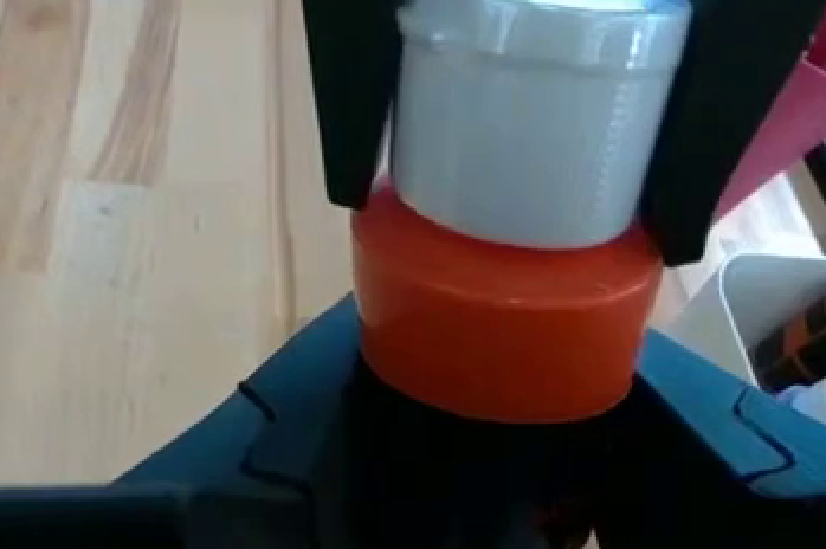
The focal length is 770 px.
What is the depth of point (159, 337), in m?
0.314
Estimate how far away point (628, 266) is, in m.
0.072
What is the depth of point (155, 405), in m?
0.298
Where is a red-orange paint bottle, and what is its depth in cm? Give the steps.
Position in the image: (505, 313)
Edges: (356, 283), (647, 316)
Size in pixels = √((647 − 356)² + (316 − 283)²) = 293 px
Real size ≈ 2.8 cm
Depth = focal length × real size / size in pixels = 770 × 2.8 / 293 = 7.4 cm
